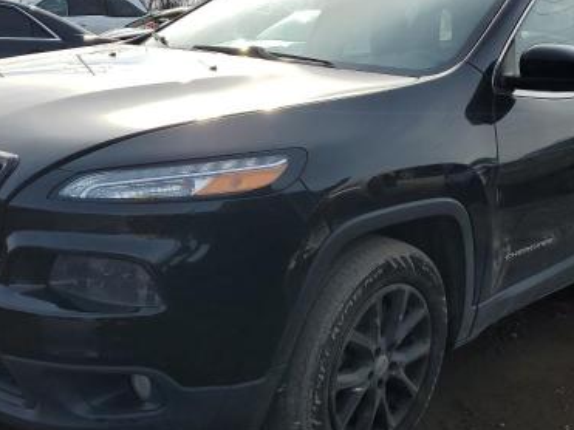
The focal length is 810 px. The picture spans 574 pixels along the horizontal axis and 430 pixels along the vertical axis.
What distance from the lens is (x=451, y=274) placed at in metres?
2.78

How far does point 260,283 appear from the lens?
2050mm

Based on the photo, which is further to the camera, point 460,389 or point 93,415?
point 460,389

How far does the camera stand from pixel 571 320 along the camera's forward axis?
4.36 meters

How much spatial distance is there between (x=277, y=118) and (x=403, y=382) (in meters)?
1.03

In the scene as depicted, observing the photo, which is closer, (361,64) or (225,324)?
(225,324)

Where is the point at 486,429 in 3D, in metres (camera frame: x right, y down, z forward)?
(0.76, 0.82, 3.09)

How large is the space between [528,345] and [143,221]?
2610 mm

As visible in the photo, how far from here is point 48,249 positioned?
1.95m

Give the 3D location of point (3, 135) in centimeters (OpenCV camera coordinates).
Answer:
(-74, -21, 213)

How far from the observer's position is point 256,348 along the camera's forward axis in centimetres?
209

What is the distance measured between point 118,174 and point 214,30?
1.73 m

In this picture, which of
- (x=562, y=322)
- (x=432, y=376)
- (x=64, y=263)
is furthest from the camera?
(x=562, y=322)

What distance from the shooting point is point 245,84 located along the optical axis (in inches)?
99.2

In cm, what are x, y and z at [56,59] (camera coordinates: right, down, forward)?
(-85, -58, 303)

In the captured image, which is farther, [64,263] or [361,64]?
[361,64]

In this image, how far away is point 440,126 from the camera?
2579 millimetres

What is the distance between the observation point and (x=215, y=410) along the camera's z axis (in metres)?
2.09

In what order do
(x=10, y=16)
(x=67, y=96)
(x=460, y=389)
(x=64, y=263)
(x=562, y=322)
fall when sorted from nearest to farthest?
1. (x=64, y=263)
2. (x=67, y=96)
3. (x=460, y=389)
4. (x=562, y=322)
5. (x=10, y=16)

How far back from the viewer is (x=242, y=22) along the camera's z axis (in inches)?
140

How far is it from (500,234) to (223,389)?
4.16ft

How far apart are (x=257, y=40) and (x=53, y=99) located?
3.93 ft

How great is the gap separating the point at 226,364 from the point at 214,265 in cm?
27
